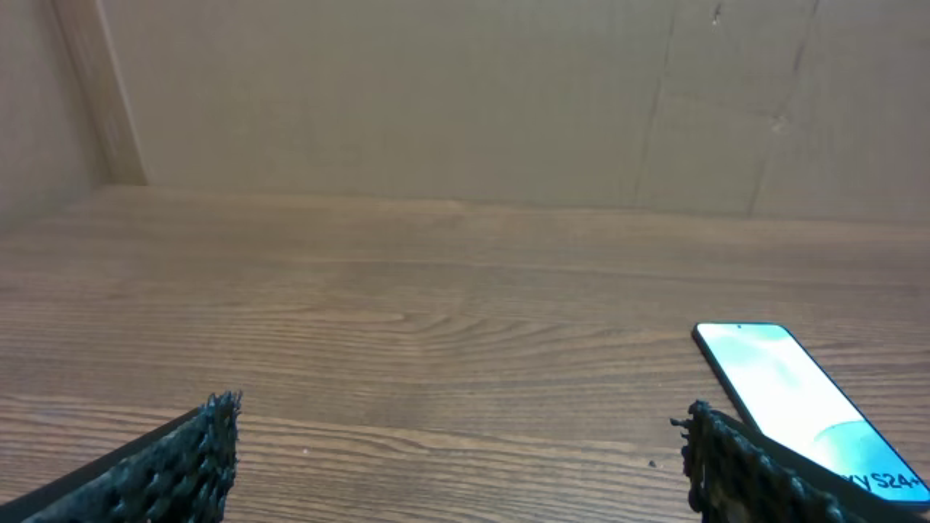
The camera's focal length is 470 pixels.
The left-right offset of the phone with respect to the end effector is 218 mm to the right.
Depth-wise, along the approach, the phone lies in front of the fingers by 169 mm.
